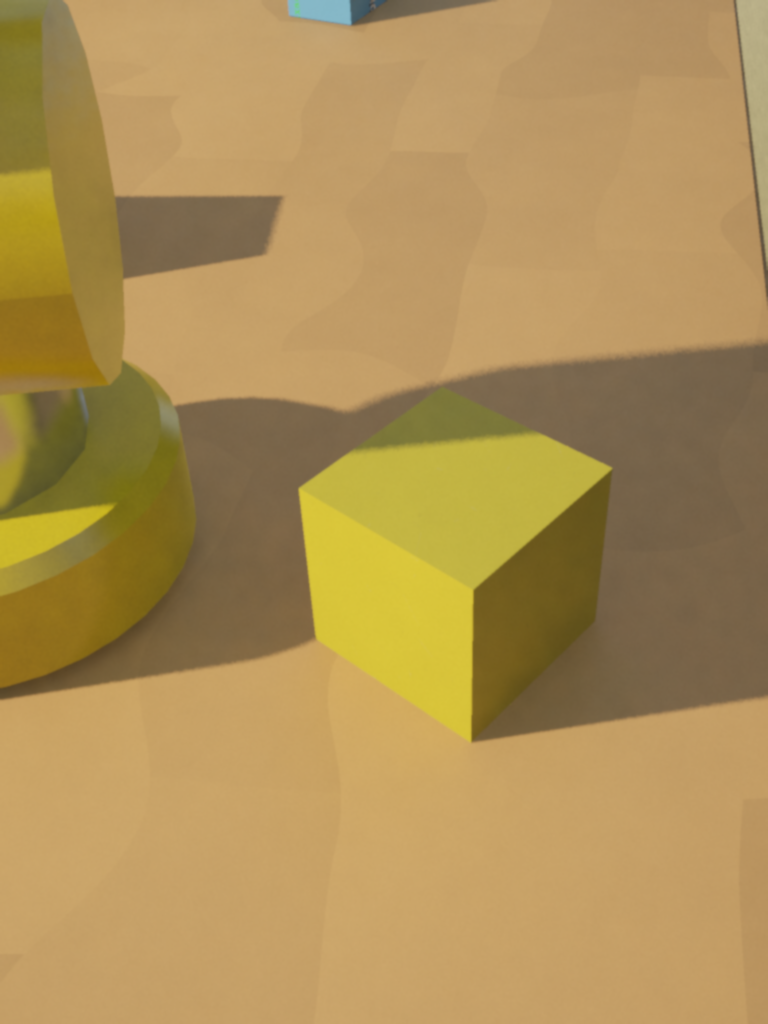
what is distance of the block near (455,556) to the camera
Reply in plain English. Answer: 23.3 cm.
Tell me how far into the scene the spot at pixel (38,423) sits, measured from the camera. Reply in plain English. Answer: It's 26.2 cm away.
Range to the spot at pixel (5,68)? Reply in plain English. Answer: Around 21.2 cm.
